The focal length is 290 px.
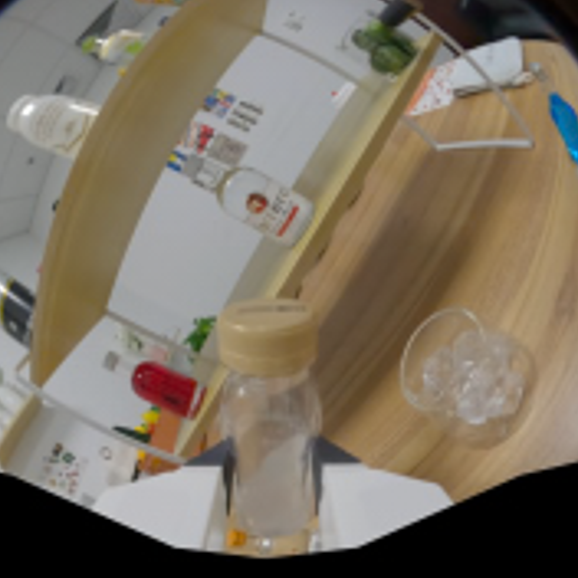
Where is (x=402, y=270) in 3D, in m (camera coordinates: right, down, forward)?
(0.143, -0.023, 0.342)

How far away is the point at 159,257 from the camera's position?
1.941 meters

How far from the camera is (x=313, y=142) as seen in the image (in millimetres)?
1849

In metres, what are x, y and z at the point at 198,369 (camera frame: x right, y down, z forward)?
(-0.118, 0.106, 0.355)

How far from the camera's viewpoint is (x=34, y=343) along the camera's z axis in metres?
0.171

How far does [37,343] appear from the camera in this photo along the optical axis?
0.564 ft

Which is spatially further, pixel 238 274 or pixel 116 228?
pixel 238 274

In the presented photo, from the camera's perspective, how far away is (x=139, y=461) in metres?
0.654

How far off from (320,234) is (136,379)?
19.8 centimetres

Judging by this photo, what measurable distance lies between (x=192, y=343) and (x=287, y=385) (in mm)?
1460

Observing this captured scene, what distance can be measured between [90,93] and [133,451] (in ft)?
8.019

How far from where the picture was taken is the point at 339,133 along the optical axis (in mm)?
263

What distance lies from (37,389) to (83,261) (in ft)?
0.450

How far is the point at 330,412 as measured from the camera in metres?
0.332

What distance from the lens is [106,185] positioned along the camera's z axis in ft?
0.629

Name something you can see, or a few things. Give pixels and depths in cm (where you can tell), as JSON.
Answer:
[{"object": "white bottle", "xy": [54, 119]}, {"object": "clear glass cup", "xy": [467, 372]}, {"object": "clear plastic bottle", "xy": [267, 425]}, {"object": "red-labelled bottle", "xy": [264, 201], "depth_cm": 18.6}, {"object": "dark bottle", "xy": [1, 300]}, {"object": "clear stand", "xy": [484, 142]}]

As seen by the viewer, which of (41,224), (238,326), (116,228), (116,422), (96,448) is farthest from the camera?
(41,224)

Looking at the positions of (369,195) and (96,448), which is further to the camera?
(96,448)
